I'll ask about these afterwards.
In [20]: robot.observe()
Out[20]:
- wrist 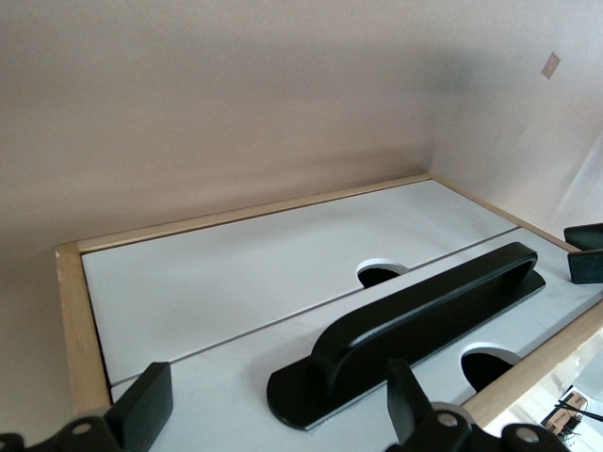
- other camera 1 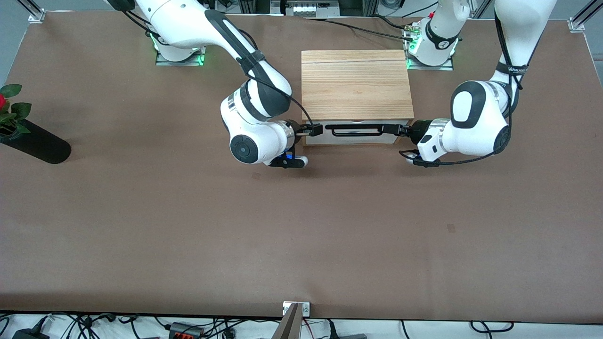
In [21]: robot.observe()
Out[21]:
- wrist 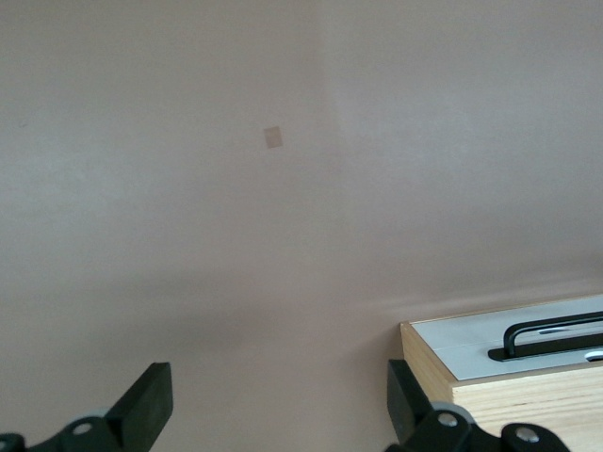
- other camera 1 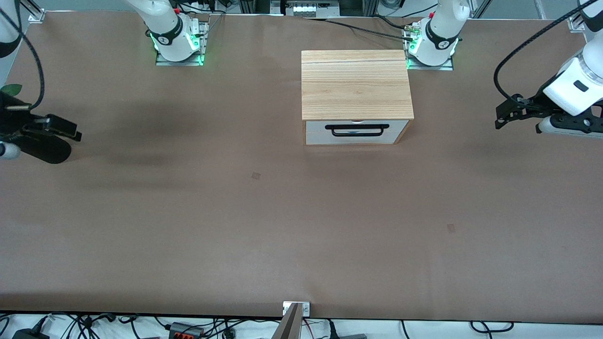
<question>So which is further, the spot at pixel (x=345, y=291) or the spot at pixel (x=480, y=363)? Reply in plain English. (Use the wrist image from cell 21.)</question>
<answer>The spot at pixel (x=345, y=291), it's more distant.</answer>
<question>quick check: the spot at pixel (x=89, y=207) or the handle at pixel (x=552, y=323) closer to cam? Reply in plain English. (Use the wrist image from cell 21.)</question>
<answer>The closer one is the handle at pixel (x=552, y=323).</answer>
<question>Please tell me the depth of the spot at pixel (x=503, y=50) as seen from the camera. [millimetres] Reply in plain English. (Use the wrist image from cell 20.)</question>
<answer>Looks like 372mm.</answer>
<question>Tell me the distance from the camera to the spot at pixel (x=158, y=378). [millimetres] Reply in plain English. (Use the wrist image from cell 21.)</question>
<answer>Roughly 137mm.</answer>
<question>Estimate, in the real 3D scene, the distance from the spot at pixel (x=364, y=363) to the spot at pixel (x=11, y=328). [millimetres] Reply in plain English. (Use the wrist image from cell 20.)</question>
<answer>The distance is about 229mm.</answer>
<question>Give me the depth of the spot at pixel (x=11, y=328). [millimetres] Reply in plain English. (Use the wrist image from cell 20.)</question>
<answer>It's 237mm away.</answer>
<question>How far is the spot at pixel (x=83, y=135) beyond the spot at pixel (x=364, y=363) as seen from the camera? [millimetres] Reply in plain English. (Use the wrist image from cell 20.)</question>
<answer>32mm.</answer>
